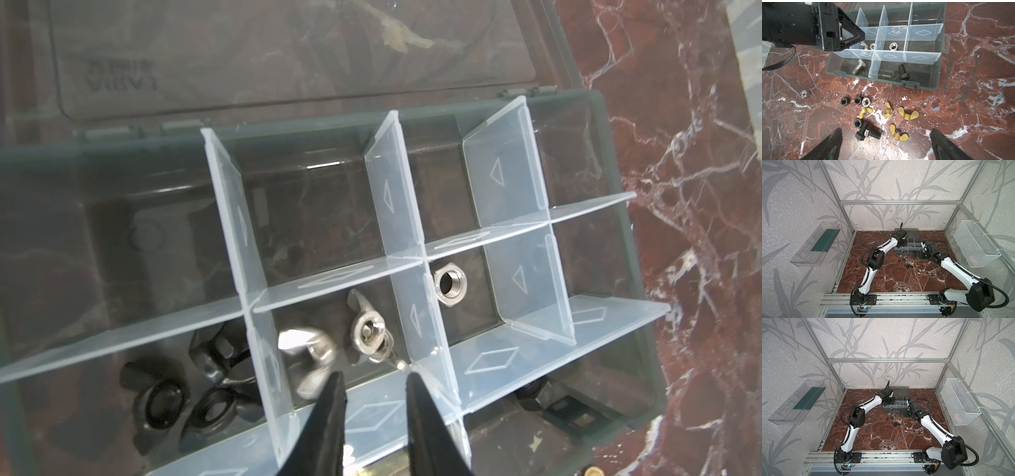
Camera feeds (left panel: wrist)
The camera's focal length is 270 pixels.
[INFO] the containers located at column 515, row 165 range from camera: 0.150 metres
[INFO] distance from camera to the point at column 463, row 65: 0.197 metres
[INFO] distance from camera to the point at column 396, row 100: 0.179 metres
